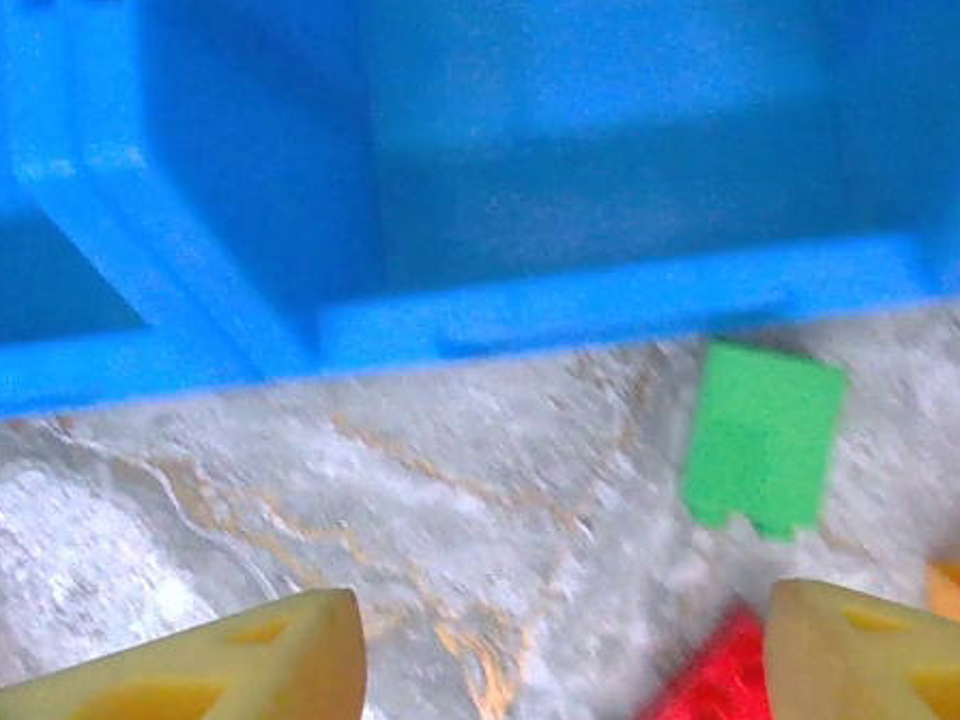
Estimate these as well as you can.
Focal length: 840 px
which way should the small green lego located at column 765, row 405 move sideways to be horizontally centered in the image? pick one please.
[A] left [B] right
[A] left

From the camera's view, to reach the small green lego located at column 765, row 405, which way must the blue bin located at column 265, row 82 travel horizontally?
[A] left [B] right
[B] right

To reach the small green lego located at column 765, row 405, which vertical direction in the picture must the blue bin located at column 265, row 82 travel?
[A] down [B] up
[A] down

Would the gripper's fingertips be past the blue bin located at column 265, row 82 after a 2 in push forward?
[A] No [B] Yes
[A] No

